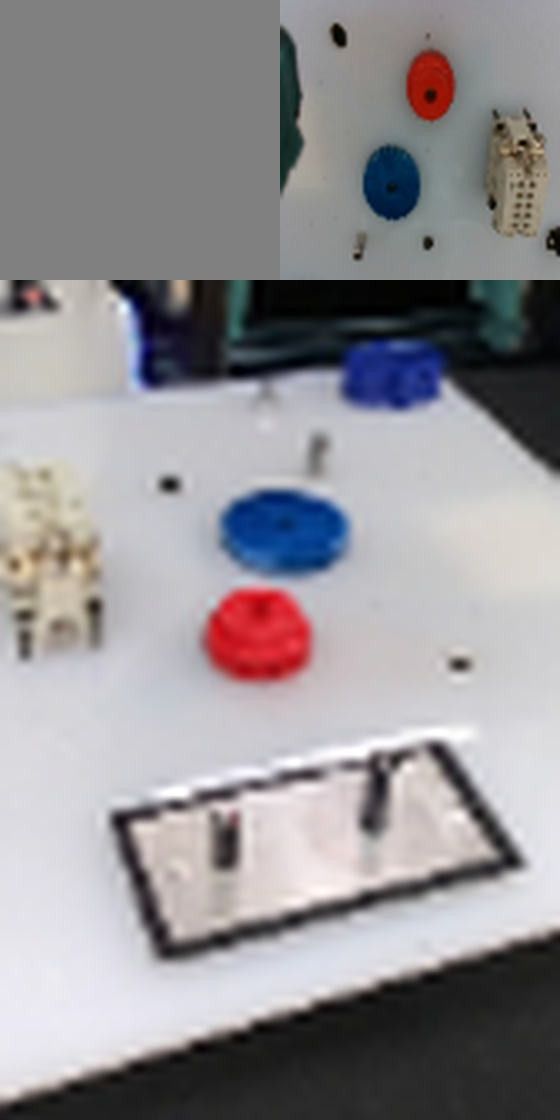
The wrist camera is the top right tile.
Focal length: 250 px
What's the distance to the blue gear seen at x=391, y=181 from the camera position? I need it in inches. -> The camera is 10.0 in from the blue gear seen at x=391, y=181.
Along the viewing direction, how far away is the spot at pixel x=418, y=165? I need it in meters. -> 0.266 m, roughly.
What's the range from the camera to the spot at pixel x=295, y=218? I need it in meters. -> Looks like 0.295 m.
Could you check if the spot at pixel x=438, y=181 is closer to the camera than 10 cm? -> no
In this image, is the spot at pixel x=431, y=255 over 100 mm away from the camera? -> yes
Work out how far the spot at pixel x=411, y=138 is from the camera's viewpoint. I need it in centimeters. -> 25.8 cm or so.
